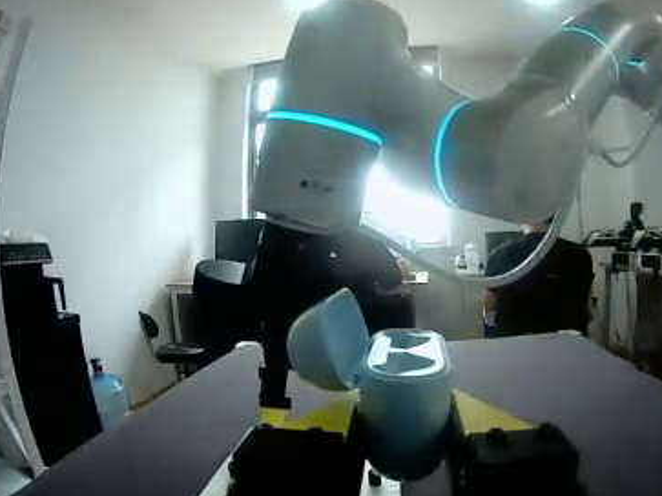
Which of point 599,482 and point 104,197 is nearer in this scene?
point 599,482

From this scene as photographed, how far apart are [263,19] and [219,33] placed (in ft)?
1.203

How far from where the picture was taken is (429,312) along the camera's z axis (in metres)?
2.541

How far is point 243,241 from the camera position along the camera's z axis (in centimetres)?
268.3

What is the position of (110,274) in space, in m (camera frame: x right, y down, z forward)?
(-1.328, 0.151, 2.016)

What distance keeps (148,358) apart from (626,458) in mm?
2582

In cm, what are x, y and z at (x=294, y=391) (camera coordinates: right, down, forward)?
(-5.6, 19.6, 50.6)

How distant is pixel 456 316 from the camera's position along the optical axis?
249.9cm

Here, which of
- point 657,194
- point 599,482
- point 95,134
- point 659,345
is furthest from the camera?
point 657,194

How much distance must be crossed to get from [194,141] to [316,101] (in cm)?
287.0

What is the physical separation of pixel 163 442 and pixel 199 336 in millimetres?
2451

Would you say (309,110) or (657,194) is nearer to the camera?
(309,110)

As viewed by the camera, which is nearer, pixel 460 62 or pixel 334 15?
pixel 334 15

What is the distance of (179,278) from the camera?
8.749 feet

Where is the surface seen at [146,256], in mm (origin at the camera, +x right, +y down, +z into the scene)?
(-1226, 52, 2332)

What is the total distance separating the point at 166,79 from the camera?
2.420m

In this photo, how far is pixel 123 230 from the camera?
7.009 ft

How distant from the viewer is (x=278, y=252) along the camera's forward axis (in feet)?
0.972

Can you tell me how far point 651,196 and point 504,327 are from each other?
2.054m

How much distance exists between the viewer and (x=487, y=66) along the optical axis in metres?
2.664

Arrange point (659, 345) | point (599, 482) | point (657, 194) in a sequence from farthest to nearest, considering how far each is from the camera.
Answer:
point (657, 194), point (659, 345), point (599, 482)

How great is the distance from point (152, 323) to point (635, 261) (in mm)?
2611

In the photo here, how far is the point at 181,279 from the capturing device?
267.8cm
